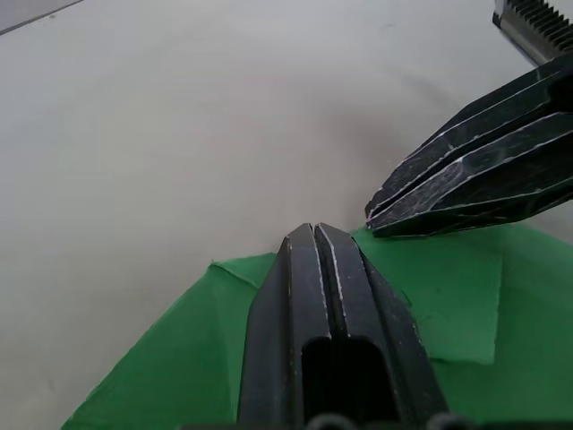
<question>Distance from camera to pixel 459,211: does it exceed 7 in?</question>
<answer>No.</answer>
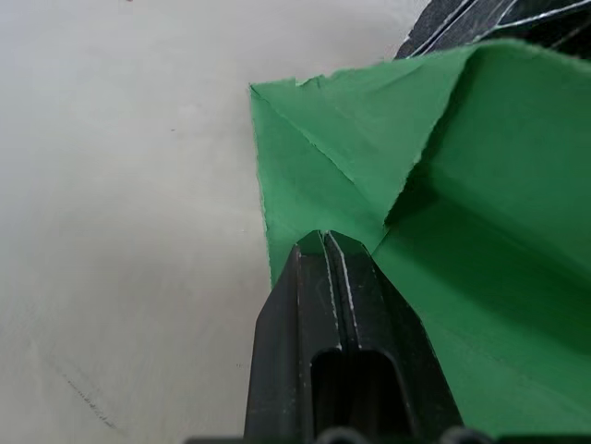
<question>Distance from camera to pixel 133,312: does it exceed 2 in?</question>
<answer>Yes.</answer>
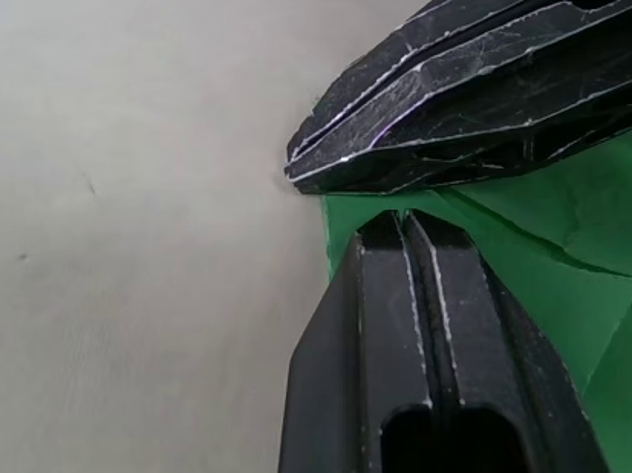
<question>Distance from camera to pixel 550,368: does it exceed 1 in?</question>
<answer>Yes.</answer>
